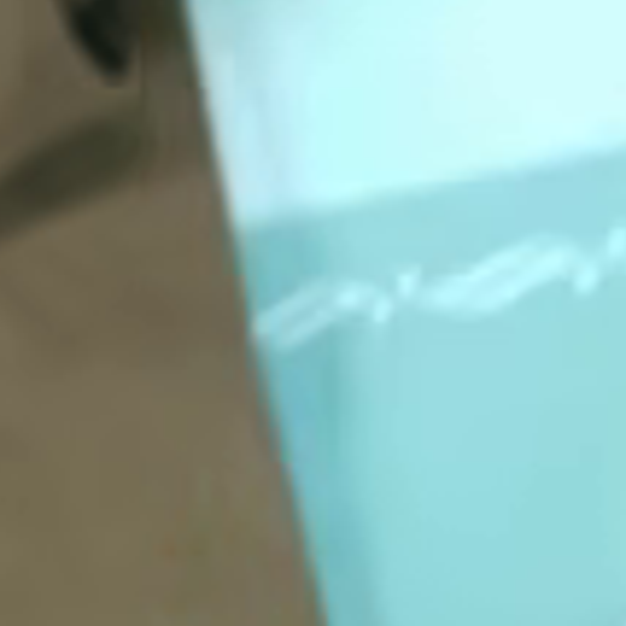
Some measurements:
Input: From this vantage point, how far off is the point at (465, 406), in cm? Leave out the unit.
Output: 25.4
Input: Looking at this photo, what's the depth of the point at (506, 195), in cm? Leave out the unit.
Output: 23.9
Input: camera to the point at (20, 605) distance pls
[cm] Leave out the unit.
Output: 29.7
Input: Depth reading at the point at (2, 418), in cm? Leave out the unit.
Output: 28.1
Input: The point at (430, 570) to the point at (506, 195), how far, in cm? Leave out the unit.
Output: 7.7
Input: What's the distance from my viewpoint to the point at (231, 418), in cm? Leave out the unit.
Output: 26.8
